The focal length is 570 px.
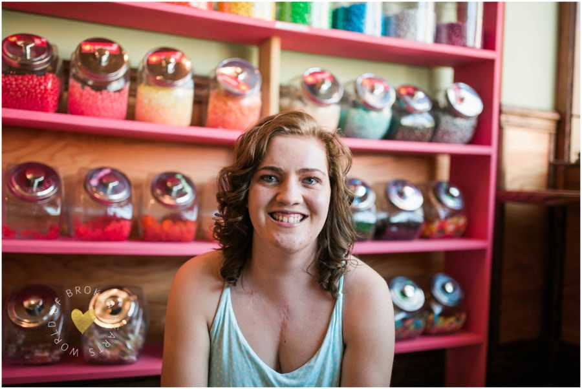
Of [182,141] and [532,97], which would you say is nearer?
[182,141]

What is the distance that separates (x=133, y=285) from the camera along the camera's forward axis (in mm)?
2088

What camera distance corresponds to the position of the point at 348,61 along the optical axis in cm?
244

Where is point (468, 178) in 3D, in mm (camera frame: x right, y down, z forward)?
(751, -67, 2402)

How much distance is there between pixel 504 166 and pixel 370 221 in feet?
2.96

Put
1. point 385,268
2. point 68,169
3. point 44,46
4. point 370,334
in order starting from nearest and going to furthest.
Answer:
point 370,334 → point 44,46 → point 68,169 → point 385,268

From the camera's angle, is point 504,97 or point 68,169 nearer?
point 68,169

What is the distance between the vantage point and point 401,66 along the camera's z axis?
8.27 feet

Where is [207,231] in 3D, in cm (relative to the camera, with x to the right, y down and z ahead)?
(-29, 13, 195)

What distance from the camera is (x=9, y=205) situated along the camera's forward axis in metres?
1.69

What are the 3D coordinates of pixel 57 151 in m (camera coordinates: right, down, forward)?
(-0.83, -0.15, 2.03)

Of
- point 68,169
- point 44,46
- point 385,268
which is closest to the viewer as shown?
point 44,46

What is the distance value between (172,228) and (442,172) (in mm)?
1314

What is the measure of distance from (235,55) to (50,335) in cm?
122

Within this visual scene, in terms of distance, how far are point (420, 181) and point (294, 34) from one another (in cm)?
95

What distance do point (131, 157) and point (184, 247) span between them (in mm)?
478

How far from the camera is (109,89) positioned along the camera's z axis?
5.80 feet

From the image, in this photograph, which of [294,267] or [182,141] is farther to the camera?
[182,141]

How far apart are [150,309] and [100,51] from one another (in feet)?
3.20

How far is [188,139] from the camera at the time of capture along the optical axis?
6.77 feet

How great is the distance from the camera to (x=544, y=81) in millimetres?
2744

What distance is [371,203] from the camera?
2.09 metres

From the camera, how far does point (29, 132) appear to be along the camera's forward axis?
1.99 meters
